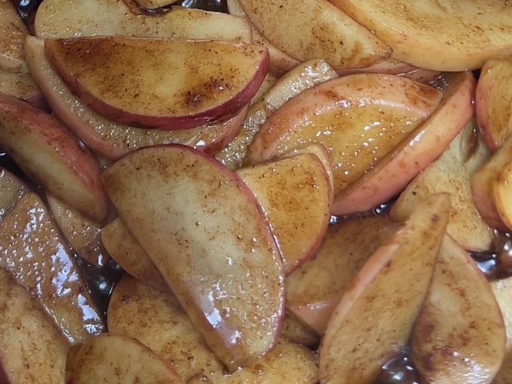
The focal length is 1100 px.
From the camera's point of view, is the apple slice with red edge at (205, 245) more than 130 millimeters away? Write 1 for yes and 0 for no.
1
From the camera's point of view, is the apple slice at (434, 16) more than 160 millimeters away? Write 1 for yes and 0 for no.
1
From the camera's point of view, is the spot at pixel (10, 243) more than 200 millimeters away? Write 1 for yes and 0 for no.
1
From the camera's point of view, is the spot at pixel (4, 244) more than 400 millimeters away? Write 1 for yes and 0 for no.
0
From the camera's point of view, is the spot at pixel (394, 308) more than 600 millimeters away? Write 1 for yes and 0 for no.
0
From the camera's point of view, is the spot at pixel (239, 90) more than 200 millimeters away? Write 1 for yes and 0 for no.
1
